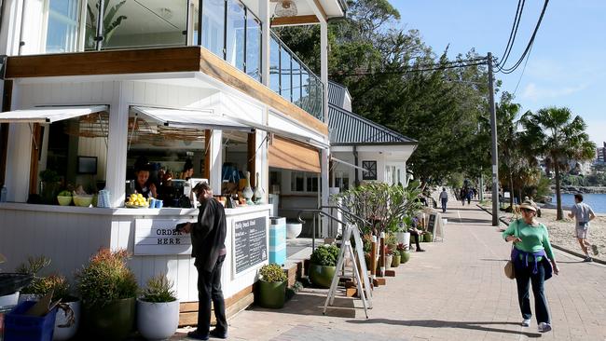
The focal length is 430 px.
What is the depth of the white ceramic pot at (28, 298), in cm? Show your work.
Edges: (18, 299), (39, 296)
Actual size ≈ 23.1 cm
Size in pixels = √((39 - 18)² + (299 - 296)²) = 21 px
Distance from the camera = focal length · actual size / size in pixels = 430 · 23.1 / 21 = 473.0 cm
